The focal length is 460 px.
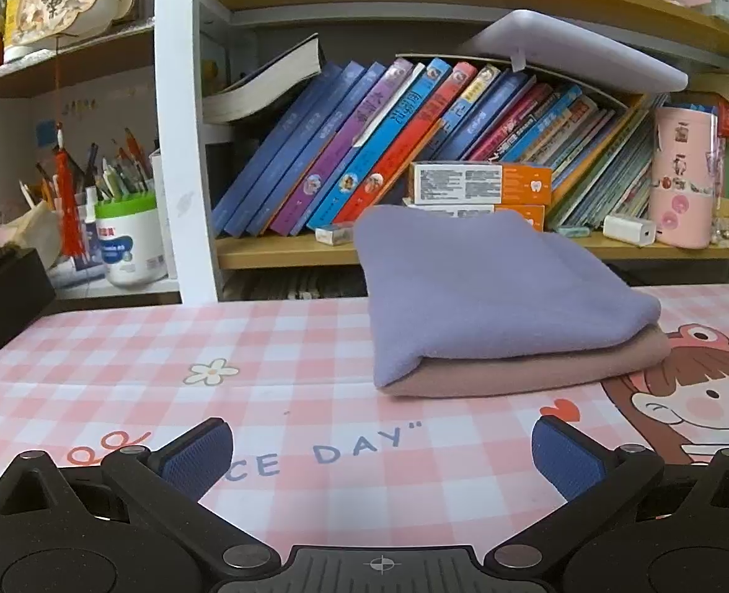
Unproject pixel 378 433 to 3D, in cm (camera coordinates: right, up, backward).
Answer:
(0.7, -7.3, -23.8)

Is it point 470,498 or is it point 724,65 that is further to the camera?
point 724,65

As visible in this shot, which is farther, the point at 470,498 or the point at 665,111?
the point at 665,111

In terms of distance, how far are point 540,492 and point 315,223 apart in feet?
1.241

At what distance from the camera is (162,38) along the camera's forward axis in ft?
1.134

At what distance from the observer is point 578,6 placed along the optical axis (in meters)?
0.404

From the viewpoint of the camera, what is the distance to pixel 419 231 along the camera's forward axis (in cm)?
38.0

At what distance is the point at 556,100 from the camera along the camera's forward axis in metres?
0.452

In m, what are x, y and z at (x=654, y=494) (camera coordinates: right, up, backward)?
(0.059, -0.040, -0.075)

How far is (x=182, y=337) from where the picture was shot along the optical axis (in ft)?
1.186

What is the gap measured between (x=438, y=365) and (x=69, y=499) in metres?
0.214

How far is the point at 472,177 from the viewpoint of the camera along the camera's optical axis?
0.432 meters

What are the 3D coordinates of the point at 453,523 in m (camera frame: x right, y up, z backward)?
(0.037, -0.095, -0.176)

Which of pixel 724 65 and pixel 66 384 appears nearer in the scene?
pixel 66 384

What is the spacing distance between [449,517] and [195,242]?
33.9 cm

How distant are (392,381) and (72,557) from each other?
0.691 feet

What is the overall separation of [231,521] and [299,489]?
1.42 inches

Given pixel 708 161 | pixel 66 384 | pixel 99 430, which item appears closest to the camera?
pixel 99 430

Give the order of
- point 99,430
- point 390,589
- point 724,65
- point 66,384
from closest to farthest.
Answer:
point 390,589 → point 99,430 → point 66,384 → point 724,65

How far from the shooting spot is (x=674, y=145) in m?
0.412

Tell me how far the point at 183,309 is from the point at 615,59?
48.0cm

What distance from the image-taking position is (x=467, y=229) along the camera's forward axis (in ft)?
1.284

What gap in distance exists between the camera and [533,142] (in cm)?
47.1
